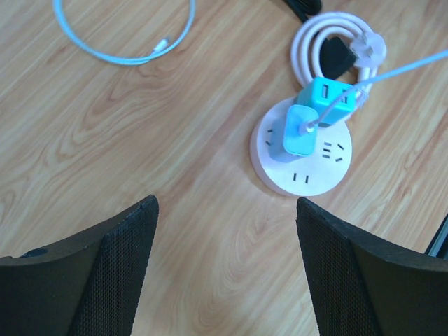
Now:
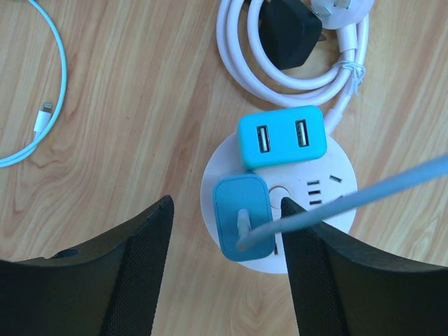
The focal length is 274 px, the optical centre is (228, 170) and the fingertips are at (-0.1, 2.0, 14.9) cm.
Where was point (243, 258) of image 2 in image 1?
[295, 147]
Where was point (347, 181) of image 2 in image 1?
[346, 151]
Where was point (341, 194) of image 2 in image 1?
[341, 157]
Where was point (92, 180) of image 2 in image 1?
[177, 98]
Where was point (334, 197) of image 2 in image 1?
[337, 157]
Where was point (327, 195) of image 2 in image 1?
[333, 154]
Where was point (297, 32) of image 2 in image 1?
[343, 57]
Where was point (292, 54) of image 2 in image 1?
[334, 69]
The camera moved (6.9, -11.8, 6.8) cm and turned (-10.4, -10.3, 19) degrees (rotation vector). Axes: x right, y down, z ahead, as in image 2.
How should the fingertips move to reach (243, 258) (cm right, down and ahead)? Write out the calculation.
In image 1: (295, 147)
Lens distortion: small
With the camera's turn undone = (295, 147) rotated by (10.4, 10.3, -19) degrees = (332, 62)
Disparity in y = 62 - 258 = -196 px
Pixels from centre = 62 - 170 = -108 px
Depth = (focal length * move down - pixels from centre * move ahead) / disparity = (274 * (-11.8) - (-108) * 6.8) / (-196) = (-3233.2 - (-734.4)) / (-196) = -2498.8 / (-196) = 12.7 cm
Right of the camera = (x - centre x) * depth / focal length = (243 - 228) * 12.7 / 274 = 0.7 cm
Down from the camera = (y - centre y) * depth / focal length = (258 - 170) * 12.7 / 274 = 4.1 cm
From the fingertips = (right, down, depth) - fingertips = (0.7, 4.1, 12.7) - (-0.1, 2.0, 14.9) = (0.8, 2.1, -2.2) cm
If I closed now, would that point be between the fingertips? maybe
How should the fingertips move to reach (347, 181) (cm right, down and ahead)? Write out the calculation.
In image 1: (346, 151)
Lens distortion: small
With the camera's turn undone = (346, 151) rotated by (10.4, 10.3, -19) degrees = (392, 43)
Disparity in y = 43 - 181 = -138 px
Pixels from centre = 43 - 170 = -127 px
Depth = (focal length * move down - pixels from centre * move ahead) / disparity = (274 * (-11.8) - (-127) * 6.8) / (-138) = (-3233.2 - (-863.6)) / (-138) = -2369.6 / (-138) = 17.2 cm
Right of the camera = (x - centre x) * depth / focal length = (347 - 228) * 17.2 / 274 = 7.5 cm
Down from the camera = (y - centre y) * depth / focal length = (181 - 170) * 17.2 / 274 = 0.7 cm
From the fingertips = (right, down, depth) - fingertips = (7.5, 0.7, 17.2) - (-0.1, 2.0, 14.9) = (7.6, -1.3, 2.3) cm
If I closed now, would that point be between the fingertips? no
